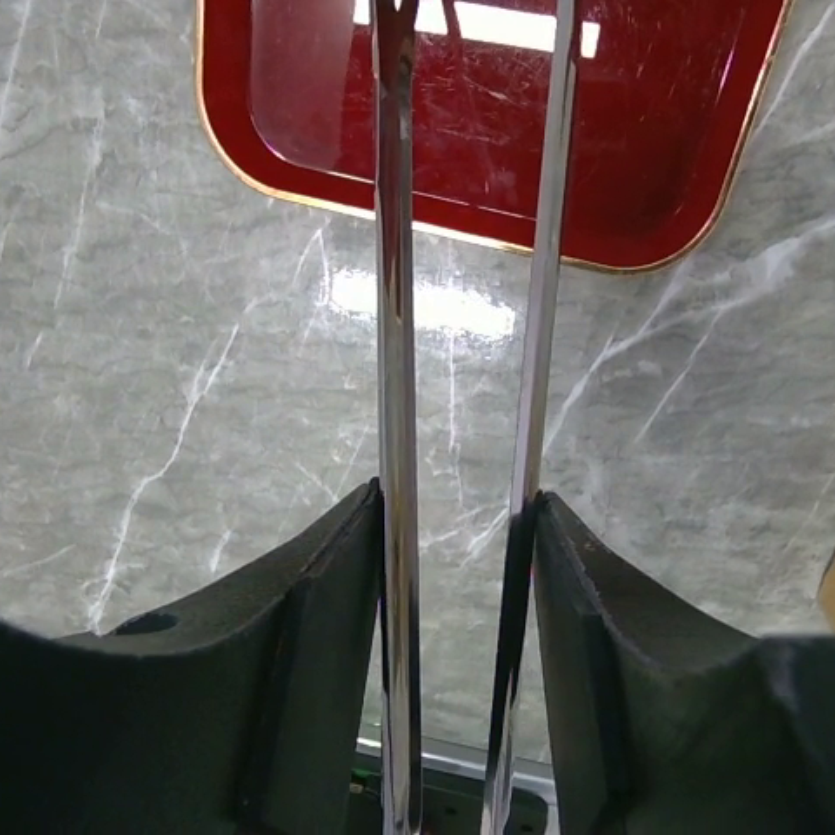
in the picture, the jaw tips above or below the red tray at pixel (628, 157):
below
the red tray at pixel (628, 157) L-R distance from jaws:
0.050 m right
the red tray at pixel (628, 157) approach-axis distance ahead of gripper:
0.126 m
